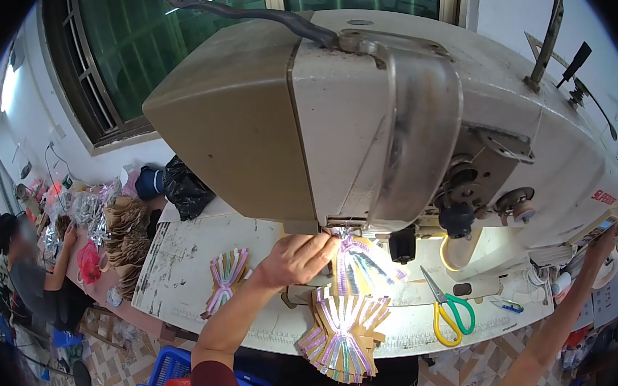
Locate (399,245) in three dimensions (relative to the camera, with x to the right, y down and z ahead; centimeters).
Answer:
(6.8, 3.9, 15.4)

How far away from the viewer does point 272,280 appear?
299 mm

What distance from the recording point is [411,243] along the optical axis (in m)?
0.15

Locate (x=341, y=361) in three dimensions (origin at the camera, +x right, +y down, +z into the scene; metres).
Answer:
(0.054, 0.286, 0.296)

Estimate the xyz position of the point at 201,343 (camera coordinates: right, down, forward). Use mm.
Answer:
(-175, 239, 267)

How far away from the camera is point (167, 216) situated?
0.58 metres

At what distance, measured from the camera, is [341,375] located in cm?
27.9

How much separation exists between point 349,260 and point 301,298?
0.647ft

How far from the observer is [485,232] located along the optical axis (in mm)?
288

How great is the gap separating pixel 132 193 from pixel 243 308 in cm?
74.7

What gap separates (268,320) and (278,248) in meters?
0.22

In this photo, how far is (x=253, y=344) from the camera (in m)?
0.36

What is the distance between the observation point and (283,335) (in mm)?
368

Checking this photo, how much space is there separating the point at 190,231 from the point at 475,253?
0.68m

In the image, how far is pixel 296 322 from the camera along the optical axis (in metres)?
0.38

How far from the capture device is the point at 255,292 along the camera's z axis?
295 mm
